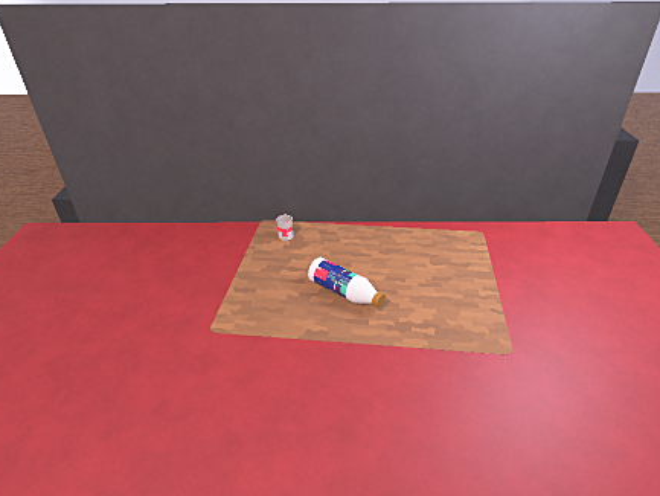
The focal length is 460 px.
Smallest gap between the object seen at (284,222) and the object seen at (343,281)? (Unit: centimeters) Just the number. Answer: 16.0
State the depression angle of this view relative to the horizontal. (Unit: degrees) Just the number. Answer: 35
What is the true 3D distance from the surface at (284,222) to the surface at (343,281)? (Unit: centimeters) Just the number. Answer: 29.2
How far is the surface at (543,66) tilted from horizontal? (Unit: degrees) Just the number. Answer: 90
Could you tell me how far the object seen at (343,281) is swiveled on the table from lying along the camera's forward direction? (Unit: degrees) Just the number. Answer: 49
